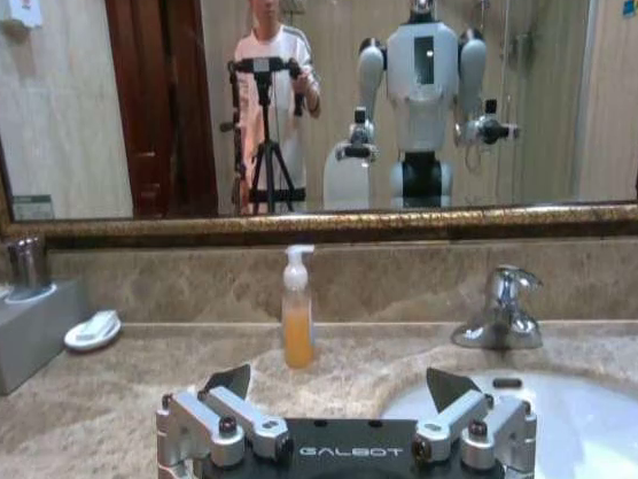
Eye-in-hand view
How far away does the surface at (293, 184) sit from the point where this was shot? approx. 204.1 cm
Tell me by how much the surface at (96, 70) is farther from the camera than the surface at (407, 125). approx. 49.9 cm
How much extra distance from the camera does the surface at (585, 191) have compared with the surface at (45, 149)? approx. 115.4 cm
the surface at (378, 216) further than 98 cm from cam no
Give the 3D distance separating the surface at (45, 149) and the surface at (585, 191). approx. 266.0 cm
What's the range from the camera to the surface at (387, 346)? approx. 72.4 cm
